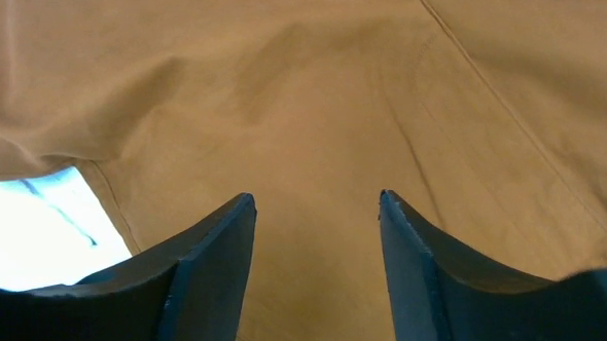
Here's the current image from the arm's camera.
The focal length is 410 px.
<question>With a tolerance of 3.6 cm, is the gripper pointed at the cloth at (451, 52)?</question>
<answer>nope</answer>
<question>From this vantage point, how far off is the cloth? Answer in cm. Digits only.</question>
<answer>24.4</answer>
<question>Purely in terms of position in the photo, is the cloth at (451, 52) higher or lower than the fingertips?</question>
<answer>higher</answer>
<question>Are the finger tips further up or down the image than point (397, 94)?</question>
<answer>down</answer>
